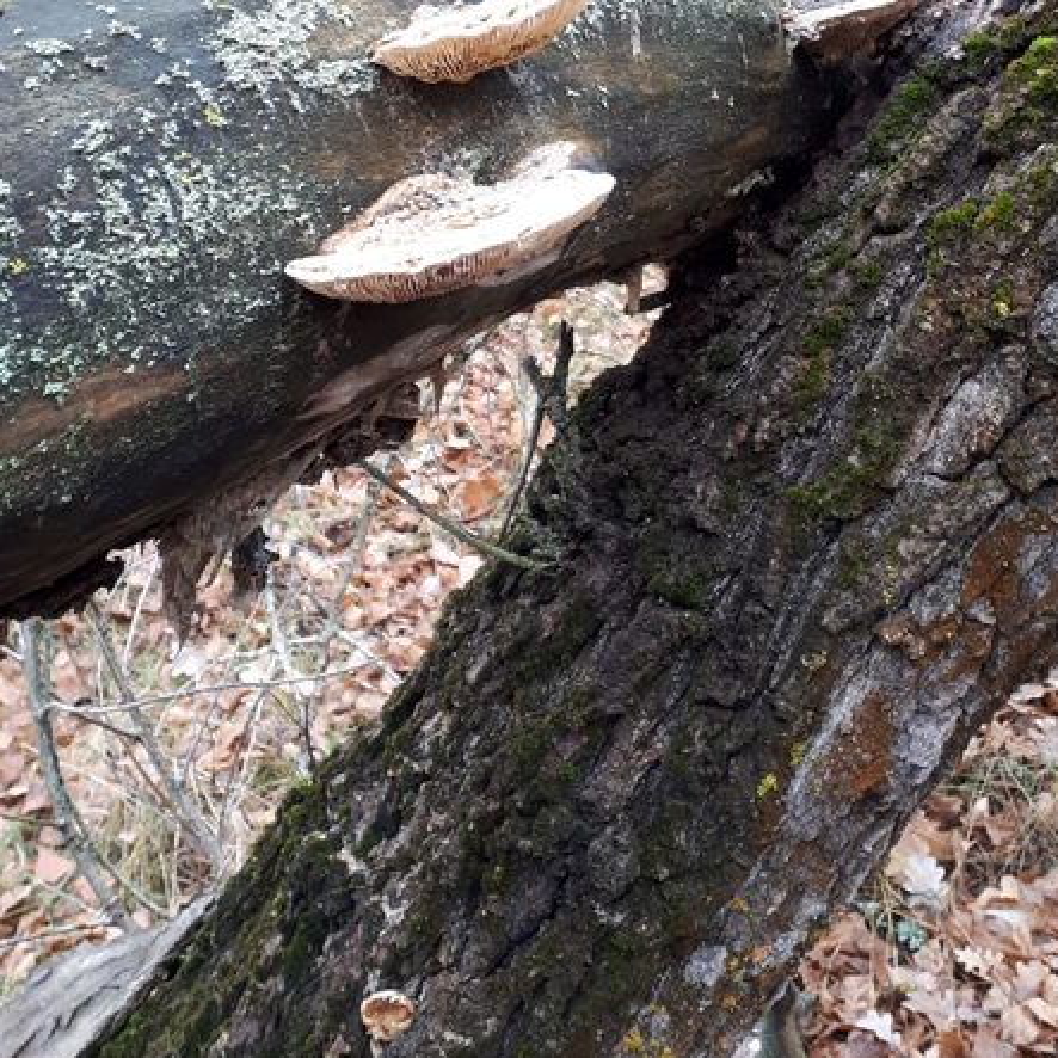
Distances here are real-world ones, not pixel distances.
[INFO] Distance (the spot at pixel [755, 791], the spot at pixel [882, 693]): 7.0 cm
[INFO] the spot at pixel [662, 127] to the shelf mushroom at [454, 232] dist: 15.7 cm
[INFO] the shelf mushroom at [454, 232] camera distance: 55.4 cm
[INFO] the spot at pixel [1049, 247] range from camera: 64.4 cm
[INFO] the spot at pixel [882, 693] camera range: 66.0 cm
